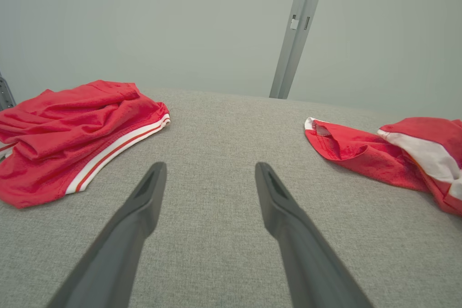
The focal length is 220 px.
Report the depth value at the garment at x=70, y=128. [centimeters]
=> It's roughly 22.8 centimeters from the lens.
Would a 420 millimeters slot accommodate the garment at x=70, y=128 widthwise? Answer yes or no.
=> Yes.
